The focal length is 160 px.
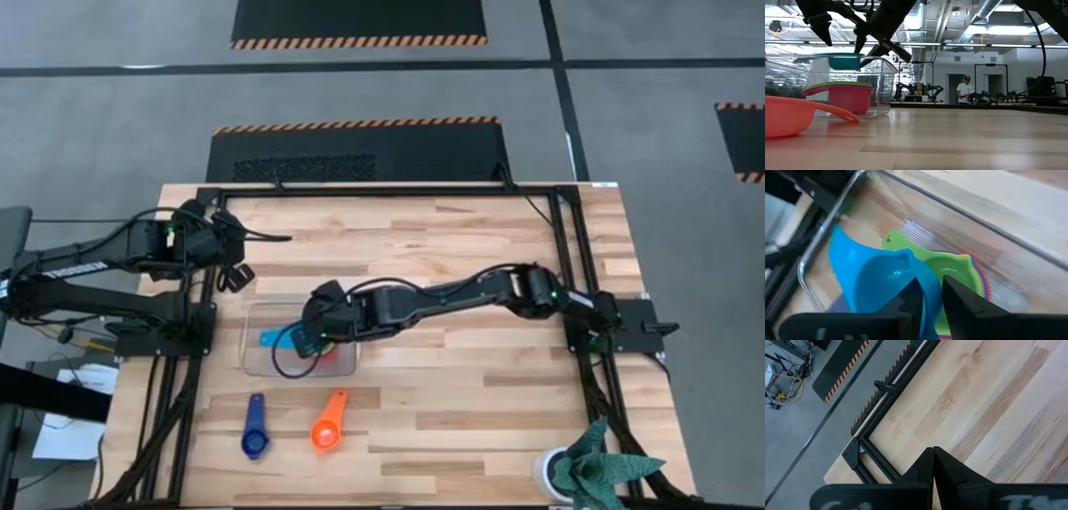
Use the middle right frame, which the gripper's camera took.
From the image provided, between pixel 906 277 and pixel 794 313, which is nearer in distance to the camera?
pixel 906 277

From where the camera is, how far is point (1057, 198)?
0.18 metres

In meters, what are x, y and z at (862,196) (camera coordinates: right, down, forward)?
(-0.110, -0.118, 0.320)

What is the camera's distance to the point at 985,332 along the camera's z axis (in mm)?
52

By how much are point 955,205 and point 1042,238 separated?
0.12 m

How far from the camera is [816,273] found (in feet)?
1.11

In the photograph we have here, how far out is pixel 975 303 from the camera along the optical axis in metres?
0.07

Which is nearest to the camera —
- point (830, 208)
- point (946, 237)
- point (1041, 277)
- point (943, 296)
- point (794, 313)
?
point (943, 296)

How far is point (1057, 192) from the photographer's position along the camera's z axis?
178 mm

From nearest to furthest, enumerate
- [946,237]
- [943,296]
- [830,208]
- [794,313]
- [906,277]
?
[943,296], [906,277], [946,237], [830,208], [794,313]

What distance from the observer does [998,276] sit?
7.51 inches

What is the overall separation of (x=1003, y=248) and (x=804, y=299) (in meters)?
0.40

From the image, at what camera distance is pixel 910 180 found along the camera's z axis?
274mm

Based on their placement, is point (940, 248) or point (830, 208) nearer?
point (940, 248)

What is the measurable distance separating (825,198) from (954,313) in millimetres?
331

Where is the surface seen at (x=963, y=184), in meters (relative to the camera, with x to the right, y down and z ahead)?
(0.069, -0.104, 0.230)

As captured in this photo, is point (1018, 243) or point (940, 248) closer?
point (1018, 243)

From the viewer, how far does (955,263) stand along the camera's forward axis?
161 mm

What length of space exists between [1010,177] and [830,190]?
0.30 m

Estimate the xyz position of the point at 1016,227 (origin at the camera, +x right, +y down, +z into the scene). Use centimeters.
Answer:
(12.3, -3.4, 19.1)

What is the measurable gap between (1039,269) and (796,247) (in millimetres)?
397

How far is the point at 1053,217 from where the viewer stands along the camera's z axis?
0.18 metres

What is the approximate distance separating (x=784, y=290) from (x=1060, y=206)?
514 millimetres
